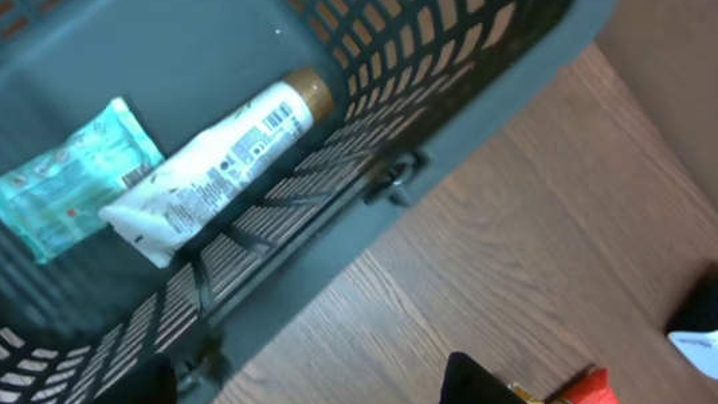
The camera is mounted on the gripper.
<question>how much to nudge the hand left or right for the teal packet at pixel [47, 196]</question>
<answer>0.200 meters to the left to line up with the teal packet at pixel [47, 196].</answer>
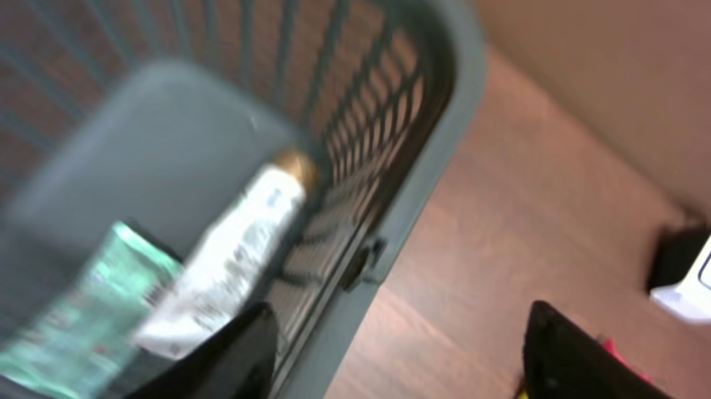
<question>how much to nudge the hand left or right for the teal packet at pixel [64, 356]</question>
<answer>0.260 meters to the left to line up with the teal packet at pixel [64, 356].</answer>
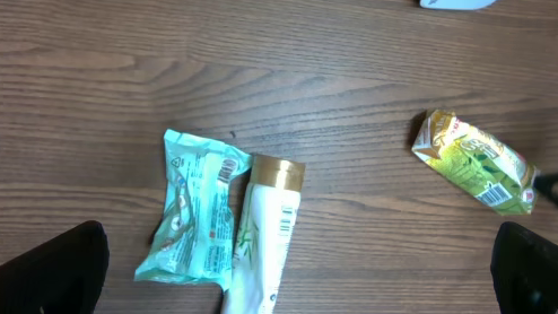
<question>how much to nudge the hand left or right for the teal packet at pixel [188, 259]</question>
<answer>0.088 meters to the left to line up with the teal packet at pixel [188, 259].</answer>
